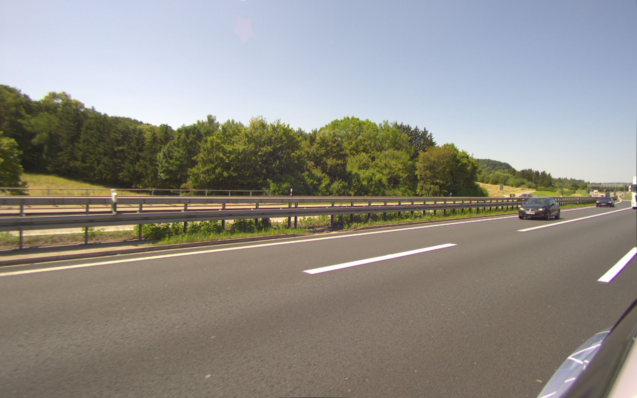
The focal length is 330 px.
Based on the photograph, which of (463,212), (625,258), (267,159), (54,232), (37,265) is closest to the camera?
(37,265)

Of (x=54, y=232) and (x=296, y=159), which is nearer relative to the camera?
(x=54, y=232)

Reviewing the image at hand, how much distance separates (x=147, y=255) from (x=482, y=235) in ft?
36.3

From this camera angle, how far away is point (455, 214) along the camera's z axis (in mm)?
21721

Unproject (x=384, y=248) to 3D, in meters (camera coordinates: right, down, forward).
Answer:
(1.98, 1.43, 9.22)

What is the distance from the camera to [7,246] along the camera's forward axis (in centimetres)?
824

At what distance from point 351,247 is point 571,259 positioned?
5.21m

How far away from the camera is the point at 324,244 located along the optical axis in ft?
32.4

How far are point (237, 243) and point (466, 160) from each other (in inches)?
2201

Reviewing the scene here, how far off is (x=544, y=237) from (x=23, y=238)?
52.7ft

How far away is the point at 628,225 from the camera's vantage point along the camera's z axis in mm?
16524

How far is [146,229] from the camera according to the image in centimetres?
1039

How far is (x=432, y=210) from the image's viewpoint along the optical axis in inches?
881

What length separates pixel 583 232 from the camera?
1327cm

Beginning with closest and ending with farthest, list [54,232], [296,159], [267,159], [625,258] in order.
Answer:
1. [625,258]
2. [54,232]
3. [267,159]
4. [296,159]

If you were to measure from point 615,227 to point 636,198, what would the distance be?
3490 centimetres

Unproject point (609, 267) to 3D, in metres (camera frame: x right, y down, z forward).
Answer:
(6.15, 1.45, 6.85)

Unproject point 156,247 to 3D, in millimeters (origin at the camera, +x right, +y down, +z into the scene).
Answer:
(-4391, 1407, 9187)

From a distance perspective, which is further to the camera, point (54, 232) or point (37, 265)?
point (54, 232)

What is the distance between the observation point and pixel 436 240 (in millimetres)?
10781

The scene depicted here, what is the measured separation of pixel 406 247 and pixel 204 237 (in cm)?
614

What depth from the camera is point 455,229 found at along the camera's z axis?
14.5 m
